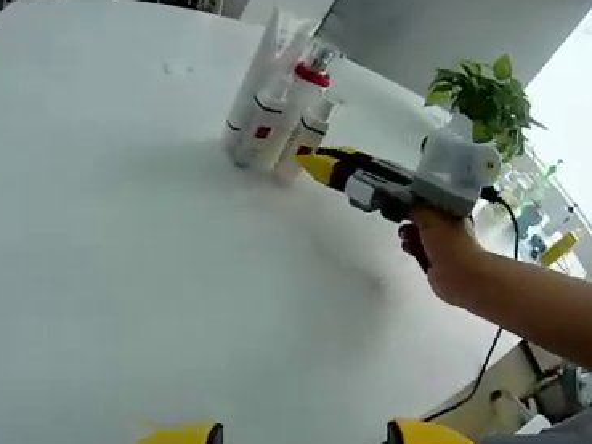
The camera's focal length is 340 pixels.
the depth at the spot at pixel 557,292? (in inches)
9.2in
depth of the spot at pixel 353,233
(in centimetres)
40.2cm
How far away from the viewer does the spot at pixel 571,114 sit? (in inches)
65.9in
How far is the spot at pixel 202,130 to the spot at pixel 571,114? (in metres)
2.460m
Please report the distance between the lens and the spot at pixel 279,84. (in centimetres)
33.4cm
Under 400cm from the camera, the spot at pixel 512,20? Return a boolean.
True
